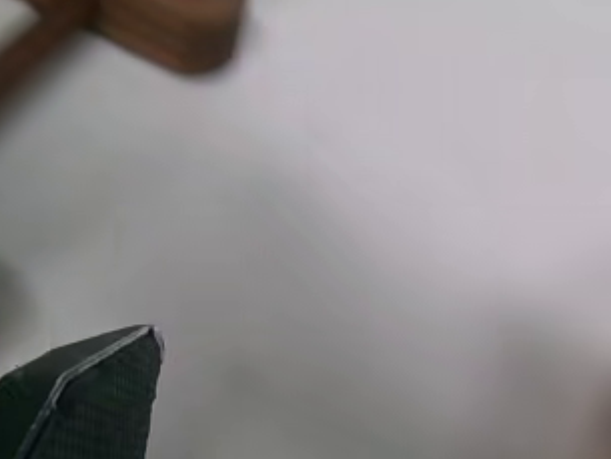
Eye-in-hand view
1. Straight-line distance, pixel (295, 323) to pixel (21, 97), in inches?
The distance is about 3.2 inches.
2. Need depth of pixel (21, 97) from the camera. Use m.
0.183 metres from the camera.
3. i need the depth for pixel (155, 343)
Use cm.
9.9 centimetres from the camera.
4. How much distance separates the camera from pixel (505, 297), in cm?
17.6 centimetres, roughly.
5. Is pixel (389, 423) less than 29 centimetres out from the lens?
yes
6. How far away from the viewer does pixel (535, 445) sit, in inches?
Close to 6.0 inches.
